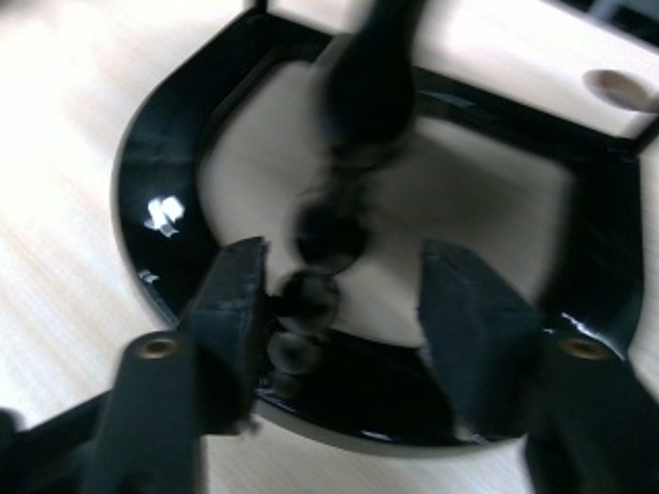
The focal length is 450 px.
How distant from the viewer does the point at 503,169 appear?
266 mm

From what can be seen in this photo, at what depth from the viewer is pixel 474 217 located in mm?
241

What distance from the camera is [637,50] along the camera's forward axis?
1.251ft

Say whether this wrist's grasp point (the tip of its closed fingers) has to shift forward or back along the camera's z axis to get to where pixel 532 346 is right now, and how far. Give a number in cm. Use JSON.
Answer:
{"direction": "back", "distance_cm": 3.9}

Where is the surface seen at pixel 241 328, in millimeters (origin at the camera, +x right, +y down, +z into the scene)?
(-14, 13, 73)

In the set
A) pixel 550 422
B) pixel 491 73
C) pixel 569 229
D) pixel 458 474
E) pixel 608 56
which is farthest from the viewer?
pixel 608 56

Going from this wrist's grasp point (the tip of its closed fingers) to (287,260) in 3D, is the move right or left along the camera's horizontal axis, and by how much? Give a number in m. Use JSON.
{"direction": "left", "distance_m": 0.022}

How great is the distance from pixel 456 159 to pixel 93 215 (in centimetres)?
19.6

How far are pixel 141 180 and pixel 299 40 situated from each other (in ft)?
0.50

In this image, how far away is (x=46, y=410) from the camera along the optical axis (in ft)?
0.50

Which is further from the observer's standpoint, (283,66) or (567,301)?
(283,66)

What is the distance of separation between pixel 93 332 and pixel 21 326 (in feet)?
0.09

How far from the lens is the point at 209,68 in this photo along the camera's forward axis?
0.26 metres

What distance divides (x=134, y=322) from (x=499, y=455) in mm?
151

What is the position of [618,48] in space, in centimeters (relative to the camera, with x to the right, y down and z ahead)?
(23.6, -16.3, 37.8)

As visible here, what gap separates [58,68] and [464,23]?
0.30m

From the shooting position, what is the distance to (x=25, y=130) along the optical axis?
0.728 ft

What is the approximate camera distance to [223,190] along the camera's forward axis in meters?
0.22

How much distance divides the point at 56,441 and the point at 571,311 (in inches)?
8.16

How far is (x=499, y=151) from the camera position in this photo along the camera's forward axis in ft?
0.90

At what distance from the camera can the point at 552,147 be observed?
0.27m

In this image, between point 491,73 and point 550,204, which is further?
point 491,73

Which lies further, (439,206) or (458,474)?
(439,206)

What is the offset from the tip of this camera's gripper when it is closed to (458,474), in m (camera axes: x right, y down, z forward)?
(0.044, 0.077, 0.053)

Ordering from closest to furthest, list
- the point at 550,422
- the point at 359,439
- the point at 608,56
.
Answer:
1. the point at 550,422
2. the point at 359,439
3. the point at 608,56

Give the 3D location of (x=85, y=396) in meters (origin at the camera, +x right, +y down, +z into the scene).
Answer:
(-0.089, 0.054, 0.157)

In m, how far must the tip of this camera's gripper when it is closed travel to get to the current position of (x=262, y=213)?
0.11
